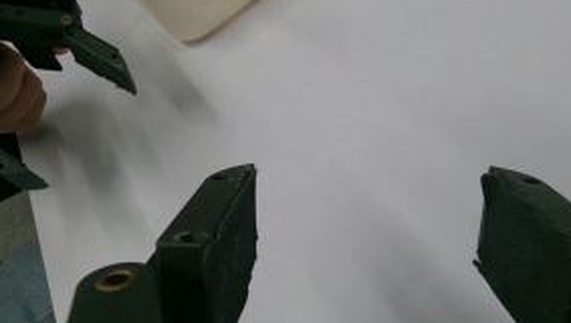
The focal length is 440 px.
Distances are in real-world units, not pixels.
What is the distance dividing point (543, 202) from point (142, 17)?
0.39m

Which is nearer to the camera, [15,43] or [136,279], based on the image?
[136,279]

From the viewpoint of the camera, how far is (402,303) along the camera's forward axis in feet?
0.51

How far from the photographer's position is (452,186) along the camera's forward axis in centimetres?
17.3

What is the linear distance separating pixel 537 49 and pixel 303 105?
12.0 cm

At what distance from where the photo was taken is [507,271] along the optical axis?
8.4cm

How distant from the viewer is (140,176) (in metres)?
0.27

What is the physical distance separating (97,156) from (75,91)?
9.9 cm

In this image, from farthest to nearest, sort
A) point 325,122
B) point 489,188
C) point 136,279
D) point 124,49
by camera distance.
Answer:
point 124,49
point 325,122
point 489,188
point 136,279

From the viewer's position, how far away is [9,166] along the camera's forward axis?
0.21m

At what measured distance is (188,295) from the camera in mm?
70

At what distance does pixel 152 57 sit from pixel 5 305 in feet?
0.76

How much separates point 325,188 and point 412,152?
0.04 meters

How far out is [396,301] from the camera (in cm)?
15.6

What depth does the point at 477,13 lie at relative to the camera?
229 mm

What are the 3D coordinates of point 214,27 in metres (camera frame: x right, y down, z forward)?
(-0.051, -0.099, 0.329)

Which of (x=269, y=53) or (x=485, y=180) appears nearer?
(x=485, y=180)

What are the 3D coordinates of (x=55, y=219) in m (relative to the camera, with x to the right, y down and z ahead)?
(-0.136, 0.034, 0.273)

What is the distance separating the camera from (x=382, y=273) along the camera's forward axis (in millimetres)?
165

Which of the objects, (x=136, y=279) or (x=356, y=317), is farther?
(x=356, y=317)

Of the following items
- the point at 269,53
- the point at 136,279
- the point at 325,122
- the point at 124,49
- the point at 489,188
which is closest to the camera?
the point at 136,279

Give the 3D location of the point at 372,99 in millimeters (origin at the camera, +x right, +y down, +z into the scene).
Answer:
(45, -32, 223)

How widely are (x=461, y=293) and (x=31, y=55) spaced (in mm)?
276
